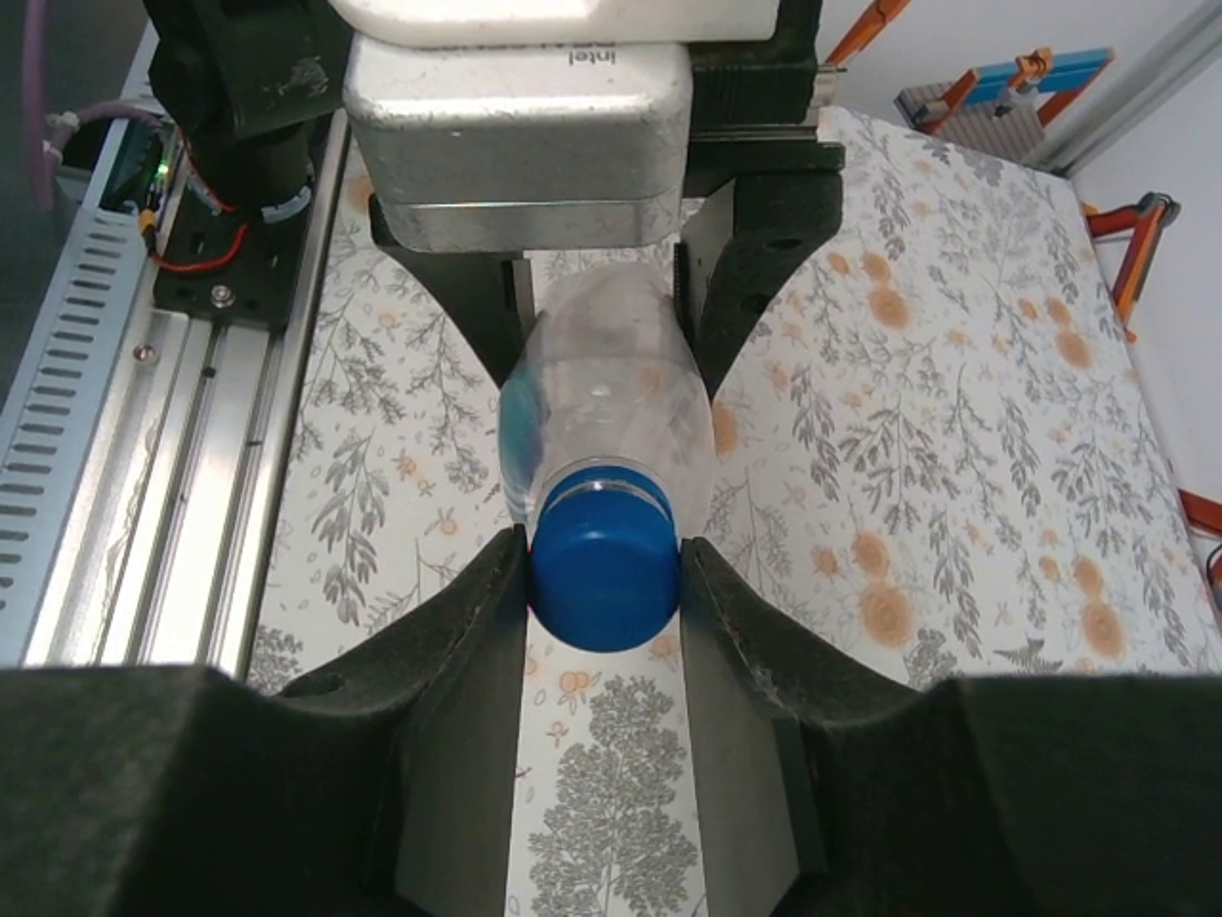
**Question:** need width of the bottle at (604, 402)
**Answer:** ~53 millimeters.

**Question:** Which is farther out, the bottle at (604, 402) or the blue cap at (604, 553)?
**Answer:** The bottle.

